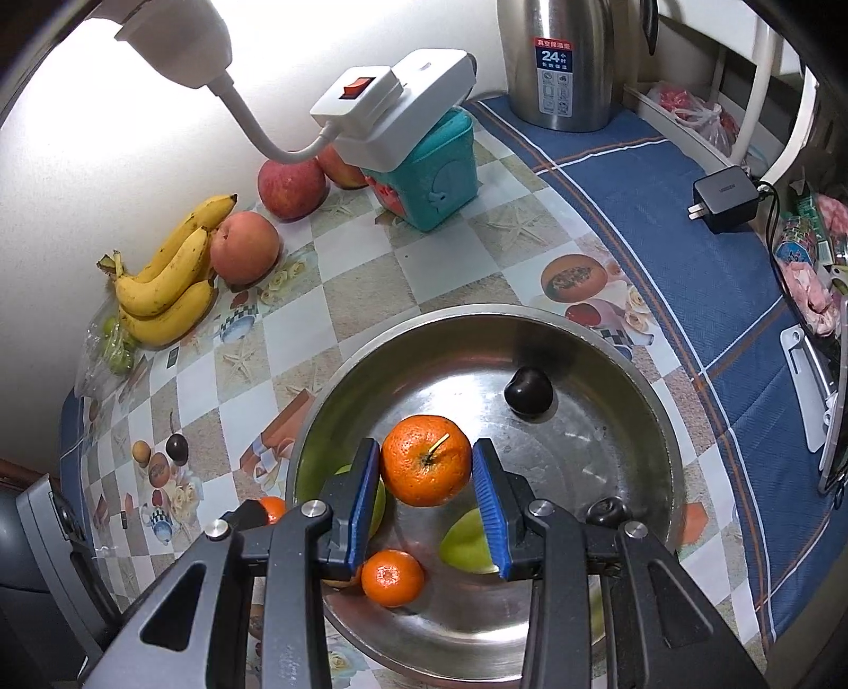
Tell me the width of the dark cherry in the real world.
[a] 5.1 cm
[b] 2.9 cm
[c] 1.6 cm
b
Camera-to-steel bowl range?
[a] 3.3 cm
[b] 15.6 cm
[c] 1.5 cm
[d] 7.1 cm
b
From where this photo was taken, how far away is the stemmed orange?
[a] 5.0 cm
[b] 52.8 cm
[c] 24.1 cm
[d] 11.0 cm
d
